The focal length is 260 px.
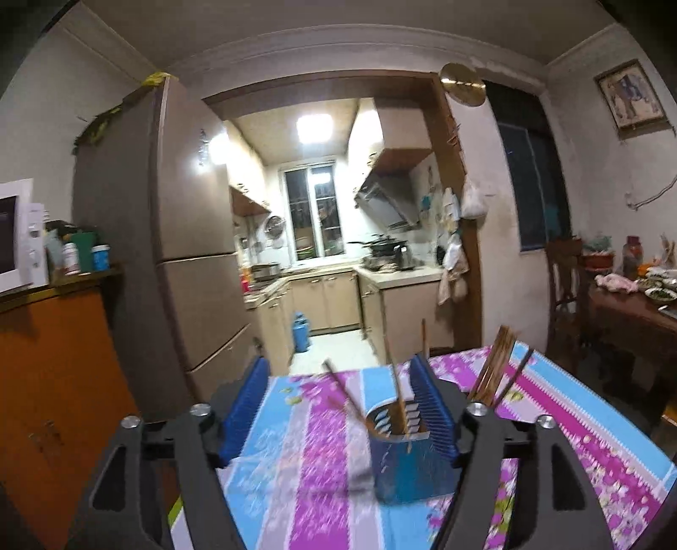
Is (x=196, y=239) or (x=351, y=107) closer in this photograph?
(x=196, y=239)

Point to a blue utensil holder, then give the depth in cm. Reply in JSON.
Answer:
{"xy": [405, 456], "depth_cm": 23.2}

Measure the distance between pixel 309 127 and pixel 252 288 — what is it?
5.742ft

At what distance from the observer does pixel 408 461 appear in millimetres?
233

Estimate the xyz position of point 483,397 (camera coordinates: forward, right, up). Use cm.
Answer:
(25.2, 17.2, -12.9)

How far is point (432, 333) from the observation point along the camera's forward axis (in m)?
1.726

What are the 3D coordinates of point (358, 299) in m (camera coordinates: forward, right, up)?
(3.077, 0.244, -0.136)

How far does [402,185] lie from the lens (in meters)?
2.196

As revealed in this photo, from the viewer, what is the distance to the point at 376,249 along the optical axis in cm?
232.0

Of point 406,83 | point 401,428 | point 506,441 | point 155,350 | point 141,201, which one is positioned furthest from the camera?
point 406,83

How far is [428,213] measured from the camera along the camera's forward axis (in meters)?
1.961

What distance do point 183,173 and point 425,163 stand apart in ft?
5.634

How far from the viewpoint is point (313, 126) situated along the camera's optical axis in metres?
2.324

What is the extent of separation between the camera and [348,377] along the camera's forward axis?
0.643 meters

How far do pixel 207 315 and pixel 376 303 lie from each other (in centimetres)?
127.2

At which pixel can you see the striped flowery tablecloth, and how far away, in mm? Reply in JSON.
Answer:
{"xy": [295, 444], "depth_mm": 412}

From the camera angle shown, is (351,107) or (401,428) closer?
(401,428)

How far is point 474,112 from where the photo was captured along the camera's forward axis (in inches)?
48.48

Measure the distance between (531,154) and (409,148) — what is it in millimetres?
1006
